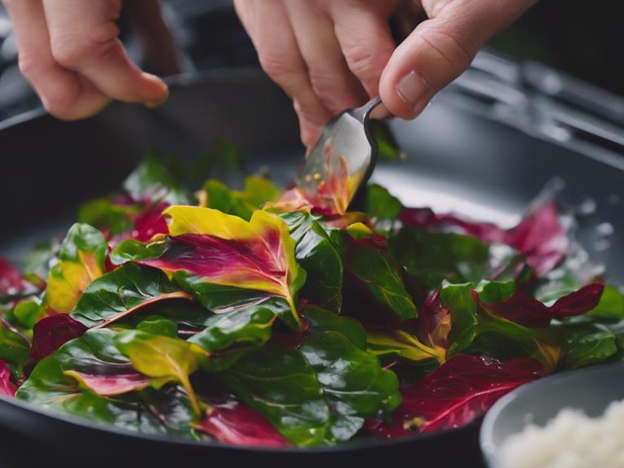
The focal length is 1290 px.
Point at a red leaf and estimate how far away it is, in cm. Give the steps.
Position in the image: (457, 394)
Edges: (370, 428), (537, 360)
Size in the image = sqrt((537 - 370)^2 + (428 - 360)^2) = 180 px
Physical size: about 6.7 cm
Depth = focal length * physical size / size in the image = 1290 * 6.7 / 180 = 48.0 cm
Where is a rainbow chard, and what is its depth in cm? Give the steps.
Position in the image: (226, 260)
Edges: (122, 243), (305, 279)
Size in the image = sqrt((305 - 122)^2 + (279 - 243)^2) = 187 px
Physical size: about 7.2 cm
Depth = focal length * physical size / size in the image = 1290 * 7.2 / 187 = 49.7 cm
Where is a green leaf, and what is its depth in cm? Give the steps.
Position in the image: (92, 404)
Edges: (37, 365), (192, 431)
Size in the image = sqrt((192 - 37)^2 + (431 - 365)^2) = 168 px
Physical size: about 6.2 cm
Depth = focal length * physical size / size in the image = 1290 * 6.2 / 168 = 47.6 cm
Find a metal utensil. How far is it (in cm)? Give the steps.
Position in the image: (340, 158)
Edges: (318, 199), (376, 98)
Size in the image = sqrt((376 - 318)^2 + (199 - 98)^2) = 116 px
Physical size: about 5.2 cm
Depth = focal length * physical size / size in the image = 1290 * 5.2 / 116 = 57.8 cm
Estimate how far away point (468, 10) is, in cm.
51.2
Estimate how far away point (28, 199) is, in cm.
65.6
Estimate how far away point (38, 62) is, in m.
0.615
